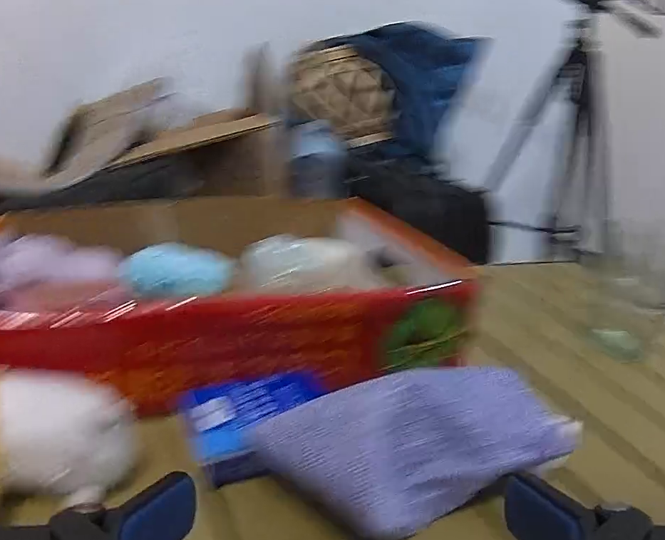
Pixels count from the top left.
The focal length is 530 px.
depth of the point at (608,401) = 33.4 cm
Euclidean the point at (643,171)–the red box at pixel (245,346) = 210.2 cm
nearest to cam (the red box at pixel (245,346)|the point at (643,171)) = the red box at pixel (245,346)
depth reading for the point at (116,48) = 87.2 cm
